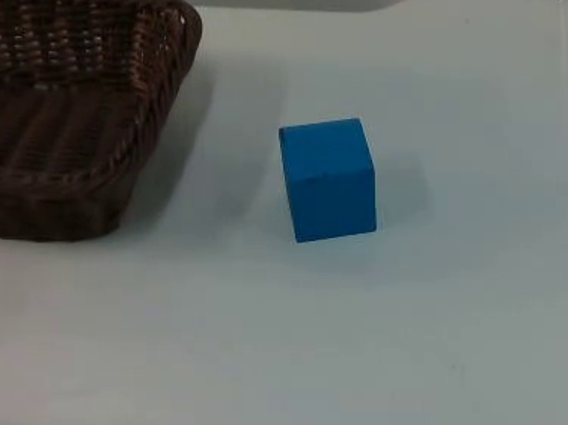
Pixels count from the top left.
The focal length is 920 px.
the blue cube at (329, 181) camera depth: 51 cm
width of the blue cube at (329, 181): 5 cm
